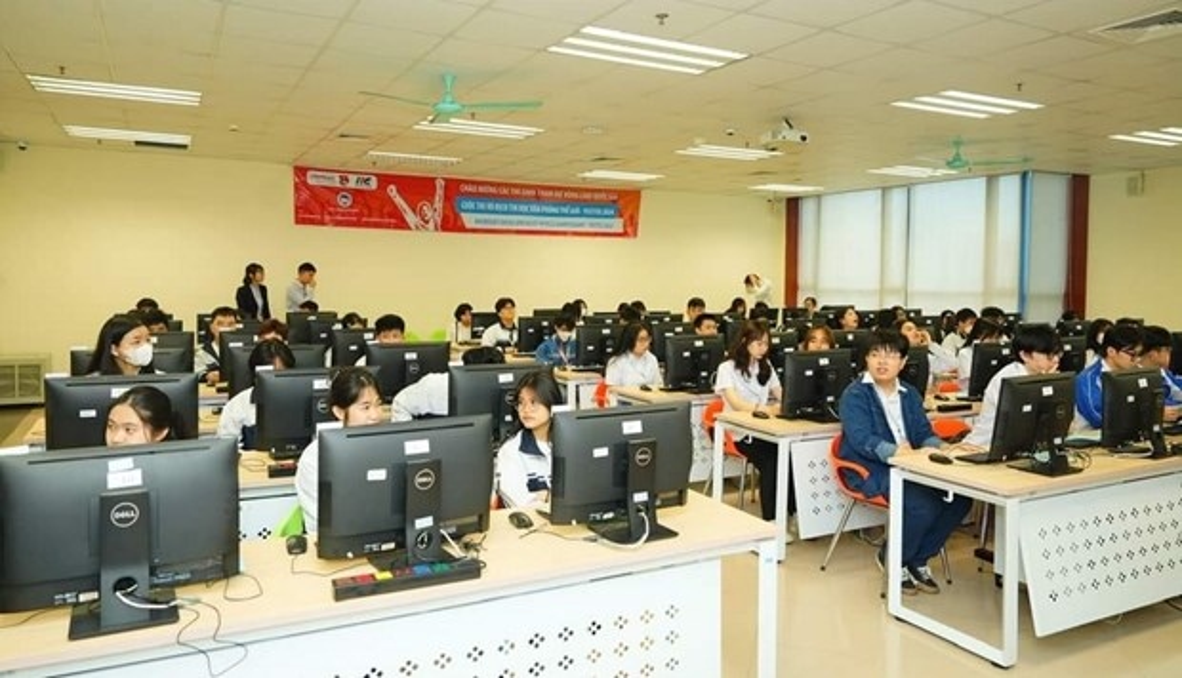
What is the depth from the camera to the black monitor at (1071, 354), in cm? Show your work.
Opposite edges: (1072, 336), (1072, 371)
Actual span parallel to the image plane: about 26.5 cm
Span in the image = 371 - 336 = 35 px
Focal length: about 800 px
Distance = focal length * actual span / span in the image = 800 * 26.5 / 35 = 605.7 cm
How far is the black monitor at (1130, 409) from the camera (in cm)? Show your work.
Opposite edges: (1134, 370), (1134, 451)
Actual span parallel to the image plane: about 35.4 cm
Span in the image = 451 - 370 = 81 px
Distance = focal length * actual span / span in the image = 800 * 35.4 / 81 = 349.6 cm
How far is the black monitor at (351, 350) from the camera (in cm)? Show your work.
Opposite edges: (331, 339), (372, 339)
Actual span parallel to the image plane: about 28.5 cm
Span in the image = 372 - 331 = 41 px
Distance = focal length * actual span / span in the image = 800 * 28.5 / 41 = 556.1 cm
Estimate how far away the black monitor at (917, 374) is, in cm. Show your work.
Opposite edges: (924, 347), (916, 390)
Actual span parallel to the image plane: about 29.0 cm
Span in the image = sqrt((924 - 916)^2 + (390 - 347)^2) = 44 px
Distance = focal length * actual span / span in the image = 800 * 29.0 / 44 = 527.3 cm
